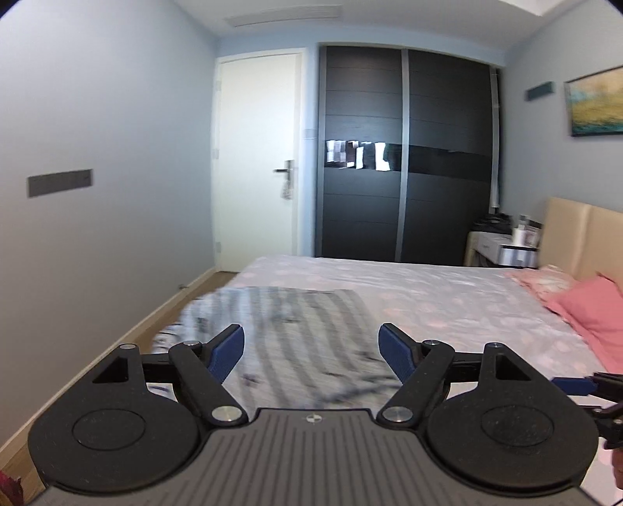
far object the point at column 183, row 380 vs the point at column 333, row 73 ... The point at column 333, row 73.
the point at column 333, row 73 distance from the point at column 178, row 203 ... 1.72 m.
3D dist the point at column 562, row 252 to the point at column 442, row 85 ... 1.74 m.
